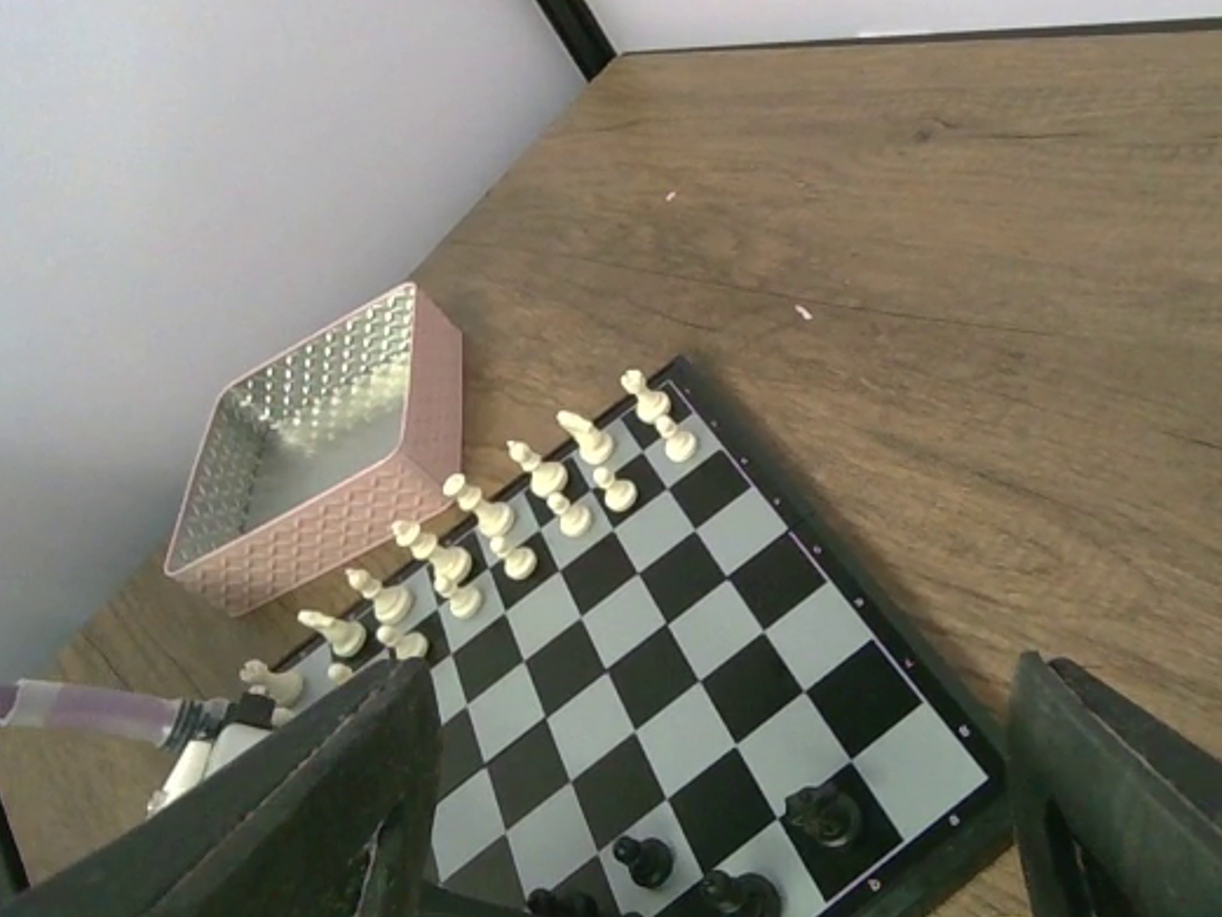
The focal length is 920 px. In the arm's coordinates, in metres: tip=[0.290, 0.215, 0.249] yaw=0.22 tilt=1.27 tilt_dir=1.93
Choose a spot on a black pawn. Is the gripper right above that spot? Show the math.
Black pawn: pixel (650, 859)
Going straight down, the gripper lands: below the image
Offset right in the image ≈ -0.125 m
Offset up in the image ≈ 0.068 m
Image right, in the arm's axes = (cos(yaw), sin(yaw)) = (cos(0.22), sin(0.22)) = (0.976, 0.218)
Image up, in the arm's axes = (-sin(yaw), cos(yaw)) = (-0.218, 0.976)
Move = offset right · image right + offset up · image up = -0.125 · (0.976, 0.218) + 0.068 · (-0.218, 0.976) = (-0.137, 0.039) m
Goal = tip + move = (0.290, 0.215) + (-0.137, 0.039) = (0.153, 0.254) m
Length of the move = √((-0.137)² + 0.039²) = 0.142 m
Lined up (within 0.02 m)? 0.142 ≥ 0.02, so no
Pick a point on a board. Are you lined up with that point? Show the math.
Board: pixel (697, 660)
Going straight down, the gripper lands: below the image
Offset right in the image ≈ -0.110 m
Offset up in the image ≈ 0.141 m
Image right, in the arm's axes = (cos(yaw), sin(yaw)) = (cos(0.22), sin(0.22)) = (0.976, 0.218)
Image up, in the arm's axes = (-sin(yaw), cos(yaw)) = (-0.218, 0.976)
Move = offset right · image right + offset up · image up = -0.110 · (0.976, 0.218) + 0.141 · (-0.218, 0.976) = (-0.138, 0.114) m
Goal = tip + move = (0.290, 0.215) + (-0.138, 0.114) = (0.152, 0.329) m
Length of the move = √((-0.138)² + 0.114²) = 0.179 m
Lined up (within 0.02 m)? 0.179 ≥ 0.02, so no
